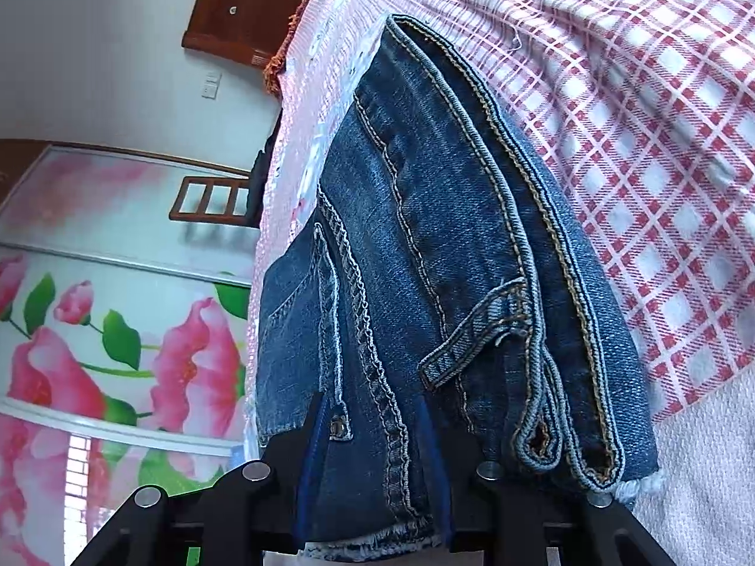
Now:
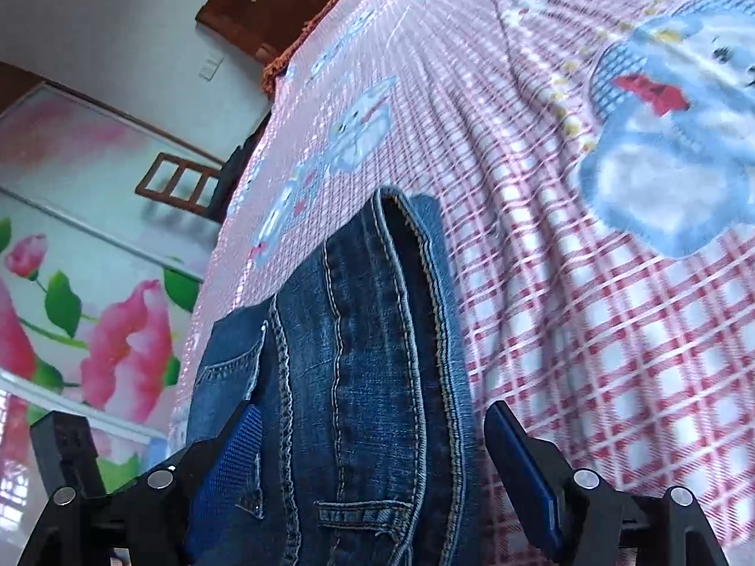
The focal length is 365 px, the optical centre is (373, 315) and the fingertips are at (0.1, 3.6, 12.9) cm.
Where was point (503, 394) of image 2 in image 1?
[585, 155]
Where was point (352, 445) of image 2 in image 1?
[436, 255]
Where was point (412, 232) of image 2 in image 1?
[434, 44]
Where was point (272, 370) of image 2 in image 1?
[334, 260]
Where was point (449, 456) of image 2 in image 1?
[539, 212]
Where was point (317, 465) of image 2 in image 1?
[407, 318]
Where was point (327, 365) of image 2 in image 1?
[386, 203]
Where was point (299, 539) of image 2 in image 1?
[405, 433]
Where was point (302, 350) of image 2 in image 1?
[356, 210]
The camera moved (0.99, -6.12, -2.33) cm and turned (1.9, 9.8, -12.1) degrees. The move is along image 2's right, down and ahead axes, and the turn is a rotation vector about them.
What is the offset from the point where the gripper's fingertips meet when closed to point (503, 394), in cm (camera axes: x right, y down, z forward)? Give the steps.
Match in image 1: (585, 155)
Lens distortion: too large to triangulate
Depth by eye ≈ 12.4 cm
Right of the camera ≈ 4.7 cm
Down from the camera ≈ 2.9 cm
Offset = (right, down, depth) - fingertips = (4.7, 2.9, 12.4) - (0.1, 3.6, 12.9) = (4.6, -0.7, -0.5) cm
Is that point where the fingertips would close? maybe
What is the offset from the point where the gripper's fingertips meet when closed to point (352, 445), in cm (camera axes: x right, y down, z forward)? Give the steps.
Match in image 1: (436, 255)
Lens distortion: small
Corrected for the turn = (436, 255) rotated by (-1.9, -9.8, 12.1) degrees = (383, 276)
Parallax in y = 276 - 445 = -169 px
Pixels from centre = 276 - 315 = -39 px
Depth = (focal length × move down - pixels from centre × move ahead) / parallax = (365 × (-6.12) - (-39) × (-2.33)) / (-169) = (-2233.8 - 90.87) / (-169) = -2324.67 / (-169) = 13.8 cm
Right of the camera ≈ -0.8 cm
Down from the camera ≈ 5.1 cm
Offset = (right, down, depth) - fingertips = (-0.8, 5.1, 13.8) - (0.1, 3.6, 12.9) = (-0.9, 1.5, 0.9) cm
Is that point where the fingertips would close? maybe
